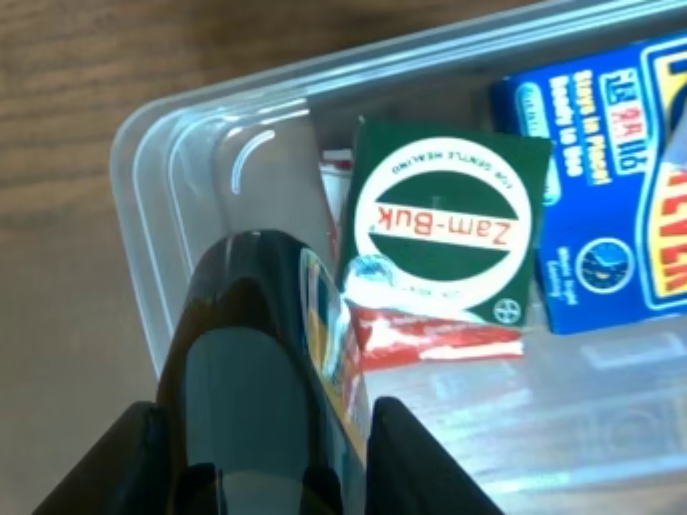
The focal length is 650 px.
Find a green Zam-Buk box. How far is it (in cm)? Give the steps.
Location: (441, 213)
Opposite edges: (346, 207), (538, 235)
Span in pixels = sqrt((538 - 346)^2 + (235 - 207)^2) = 194 px
Real span ≈ 6.1 cm
Distance = focal length * real span / span in pixels = 650 * 6.1 / 194 = 20.4 cm
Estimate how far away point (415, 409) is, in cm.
28.6
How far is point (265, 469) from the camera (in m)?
0.082
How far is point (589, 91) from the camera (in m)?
0.231
